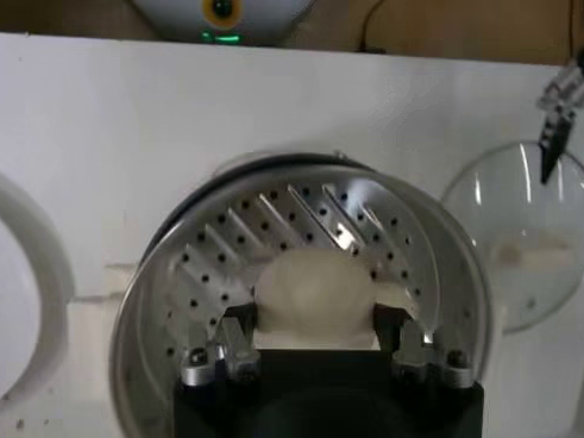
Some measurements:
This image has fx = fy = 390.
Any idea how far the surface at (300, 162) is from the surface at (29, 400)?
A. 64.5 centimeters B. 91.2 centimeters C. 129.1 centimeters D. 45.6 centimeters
D. 45.6 centimeters
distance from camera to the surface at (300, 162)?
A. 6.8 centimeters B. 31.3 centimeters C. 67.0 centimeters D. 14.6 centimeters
B. 31.3 centimeters
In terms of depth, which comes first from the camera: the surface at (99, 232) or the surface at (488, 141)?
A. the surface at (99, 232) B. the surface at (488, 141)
A. the surface at (99, 232)
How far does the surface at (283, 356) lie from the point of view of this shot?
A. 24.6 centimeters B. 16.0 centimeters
B. 16.0 centimeters
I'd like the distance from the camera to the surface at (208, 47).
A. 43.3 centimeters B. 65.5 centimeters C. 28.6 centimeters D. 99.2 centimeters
A. 43.3 centimeters
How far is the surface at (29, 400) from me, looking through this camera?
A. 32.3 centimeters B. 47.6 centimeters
B. 47.6 centimeters
